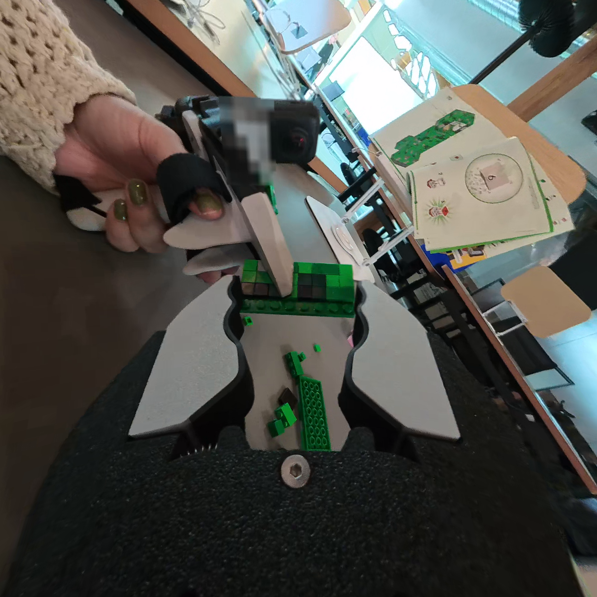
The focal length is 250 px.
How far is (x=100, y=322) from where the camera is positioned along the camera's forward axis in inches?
5.93

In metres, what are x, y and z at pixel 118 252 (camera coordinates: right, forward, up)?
(-0.130, 0.181, 0.033)

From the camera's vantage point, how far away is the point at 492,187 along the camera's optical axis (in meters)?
0.401

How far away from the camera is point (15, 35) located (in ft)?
0.412

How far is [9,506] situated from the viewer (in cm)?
9.7

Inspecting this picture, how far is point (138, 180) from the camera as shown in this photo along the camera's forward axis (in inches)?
5.72

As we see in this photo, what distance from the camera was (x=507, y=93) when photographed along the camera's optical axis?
325.1cm

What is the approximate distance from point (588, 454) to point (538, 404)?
2456mm

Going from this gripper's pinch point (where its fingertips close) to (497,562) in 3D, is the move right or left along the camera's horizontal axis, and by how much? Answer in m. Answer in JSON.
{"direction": "right", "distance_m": 0.031}

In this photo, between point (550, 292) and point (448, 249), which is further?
point (550, 292)

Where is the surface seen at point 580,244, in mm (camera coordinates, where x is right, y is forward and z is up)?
(1315, 1166, 251)

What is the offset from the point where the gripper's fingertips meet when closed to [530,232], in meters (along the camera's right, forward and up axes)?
(0.353, 0.239, 0.091)

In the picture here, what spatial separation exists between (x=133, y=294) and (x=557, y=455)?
1.821 metres

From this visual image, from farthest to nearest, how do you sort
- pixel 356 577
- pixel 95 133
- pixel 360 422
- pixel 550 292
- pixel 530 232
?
1. pixel 550 292
2. pixel 530 232
3. pixel 95 133
4. pixel 360 422
5. pixel 356 577

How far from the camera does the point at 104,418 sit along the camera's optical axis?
62mm

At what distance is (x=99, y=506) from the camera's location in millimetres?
48

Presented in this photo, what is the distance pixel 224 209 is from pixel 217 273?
0.148 feet

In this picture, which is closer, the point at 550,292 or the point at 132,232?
the point at 132,232

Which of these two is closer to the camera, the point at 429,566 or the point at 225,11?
the point at 429,566

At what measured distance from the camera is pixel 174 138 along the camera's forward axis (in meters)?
0.147

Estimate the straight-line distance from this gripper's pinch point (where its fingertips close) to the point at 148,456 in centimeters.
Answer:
10.4

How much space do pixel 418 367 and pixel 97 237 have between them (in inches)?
8.41

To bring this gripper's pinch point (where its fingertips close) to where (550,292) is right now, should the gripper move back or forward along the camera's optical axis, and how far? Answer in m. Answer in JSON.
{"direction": "forward", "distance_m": 1.103}

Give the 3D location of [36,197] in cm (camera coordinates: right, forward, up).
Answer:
(-16.7, 16.0, 6.5)

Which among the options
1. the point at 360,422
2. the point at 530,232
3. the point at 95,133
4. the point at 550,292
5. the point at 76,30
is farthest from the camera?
the point at 550,292

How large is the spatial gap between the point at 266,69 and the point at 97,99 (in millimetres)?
891

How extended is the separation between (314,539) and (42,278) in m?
0.184
